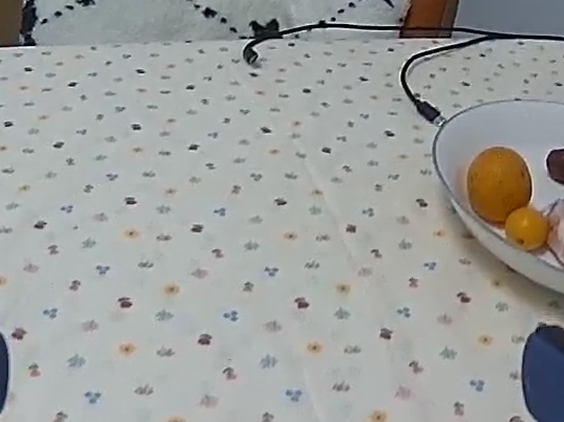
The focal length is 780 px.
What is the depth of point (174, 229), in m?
0.43
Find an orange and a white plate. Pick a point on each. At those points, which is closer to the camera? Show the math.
Orange: at (496, 182), depth ≈ 43.4 cm
White plate: at (530, 126), depth ≈ 51.8 cm
Compare the depths: 43.4 < 51.8
Closer: orange
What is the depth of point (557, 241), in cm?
41.6
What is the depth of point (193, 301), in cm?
38.1
